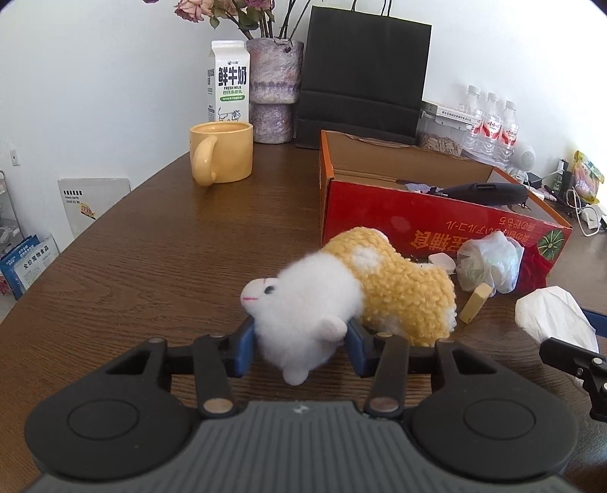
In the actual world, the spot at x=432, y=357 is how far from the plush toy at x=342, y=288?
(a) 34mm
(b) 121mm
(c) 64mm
c
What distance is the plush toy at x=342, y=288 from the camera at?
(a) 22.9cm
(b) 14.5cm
b
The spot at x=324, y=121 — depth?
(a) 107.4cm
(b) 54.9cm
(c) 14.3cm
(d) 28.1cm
b
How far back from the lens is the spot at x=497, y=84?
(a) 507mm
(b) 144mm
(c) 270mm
a
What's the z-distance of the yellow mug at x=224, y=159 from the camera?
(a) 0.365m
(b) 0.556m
a
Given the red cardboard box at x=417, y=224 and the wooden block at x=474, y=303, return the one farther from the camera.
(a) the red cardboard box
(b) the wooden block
a
